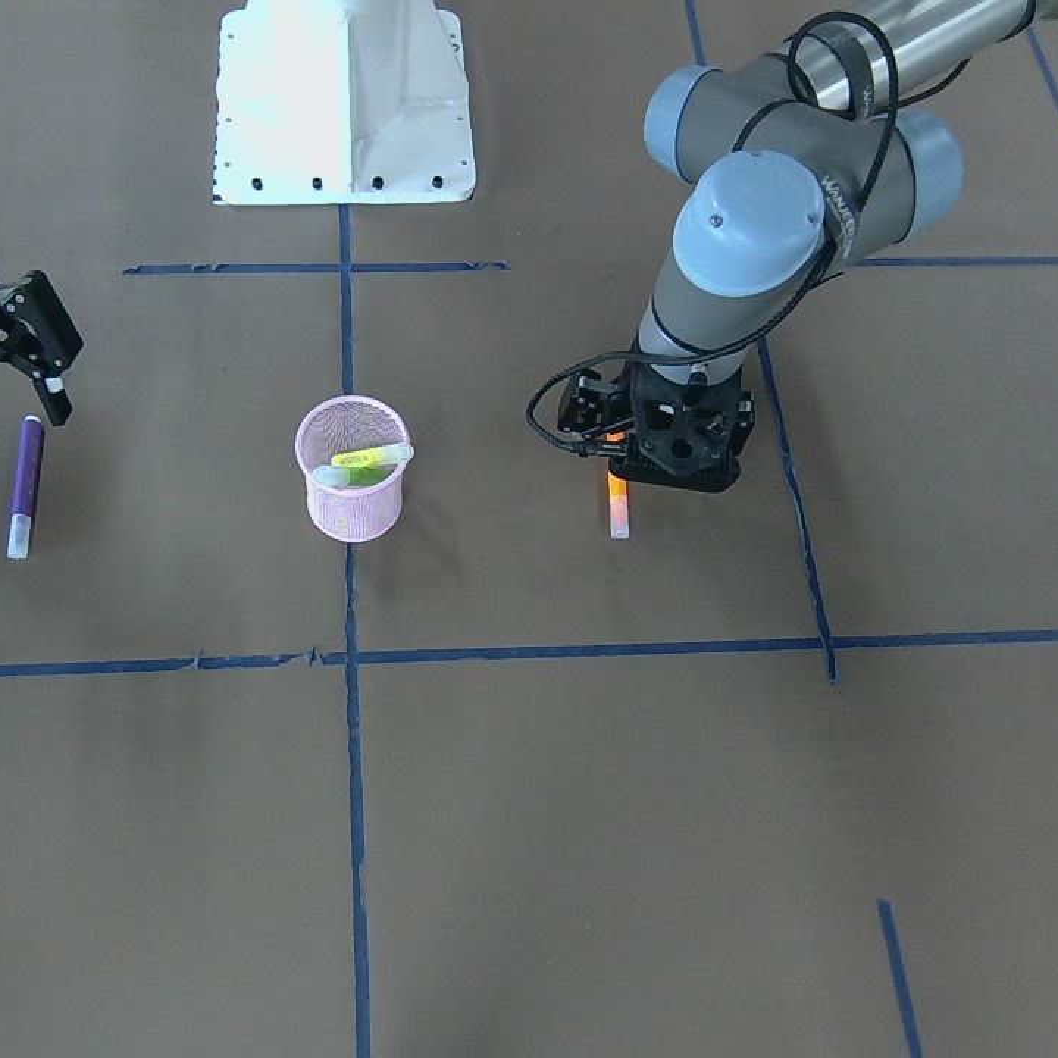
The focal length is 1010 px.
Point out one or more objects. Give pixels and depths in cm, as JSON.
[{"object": "purple highlighter pen", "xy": [28, 468], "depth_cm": 88.1}, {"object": "yellow highlighter pen", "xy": [360, 457], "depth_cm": 84.1}, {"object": "pink mesh pen holder", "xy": [334, 426], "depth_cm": 85.7}]
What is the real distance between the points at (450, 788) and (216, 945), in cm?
20.7
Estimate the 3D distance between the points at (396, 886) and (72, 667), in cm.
31.1
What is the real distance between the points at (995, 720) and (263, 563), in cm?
62.5
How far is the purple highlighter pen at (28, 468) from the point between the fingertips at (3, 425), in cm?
17.8
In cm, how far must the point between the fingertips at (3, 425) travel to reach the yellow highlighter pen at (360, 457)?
27.5
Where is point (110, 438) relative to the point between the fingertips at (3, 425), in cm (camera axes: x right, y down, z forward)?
1.3, -1.0, 20.1
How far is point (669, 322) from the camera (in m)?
0.65
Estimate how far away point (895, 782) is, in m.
0.81
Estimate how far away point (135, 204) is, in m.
1.02
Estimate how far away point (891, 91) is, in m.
0.73
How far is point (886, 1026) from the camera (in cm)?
73.1
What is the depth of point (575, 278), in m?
1.01
